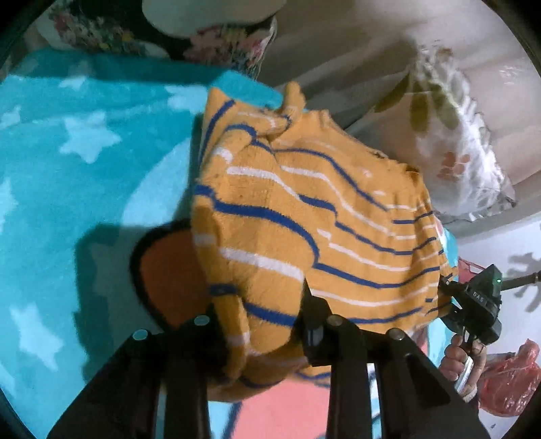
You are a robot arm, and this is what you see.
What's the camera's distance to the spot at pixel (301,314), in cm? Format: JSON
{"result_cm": 8.8}
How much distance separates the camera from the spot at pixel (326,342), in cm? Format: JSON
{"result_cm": 7.3}
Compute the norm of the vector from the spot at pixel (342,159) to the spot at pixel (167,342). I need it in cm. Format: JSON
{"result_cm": 19.0}
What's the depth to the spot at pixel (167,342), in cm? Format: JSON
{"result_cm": 6.5}
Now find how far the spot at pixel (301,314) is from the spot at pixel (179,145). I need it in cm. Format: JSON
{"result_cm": 15.0}
